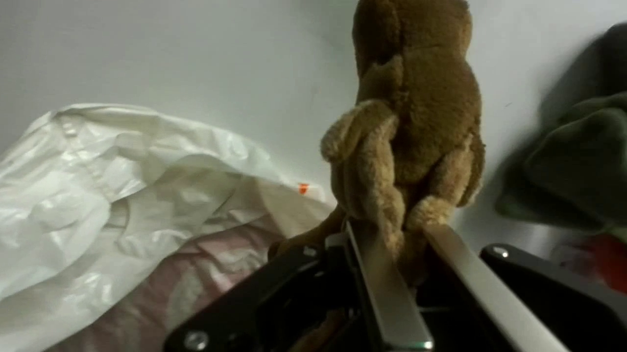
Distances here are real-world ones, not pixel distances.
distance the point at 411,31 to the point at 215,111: 196 mm
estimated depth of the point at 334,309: 121 mm
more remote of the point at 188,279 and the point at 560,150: the point at 188,279
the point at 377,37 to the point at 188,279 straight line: 256 mm
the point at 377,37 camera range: 121 mm
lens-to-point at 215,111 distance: 279 mm
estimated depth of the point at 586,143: 247 mm
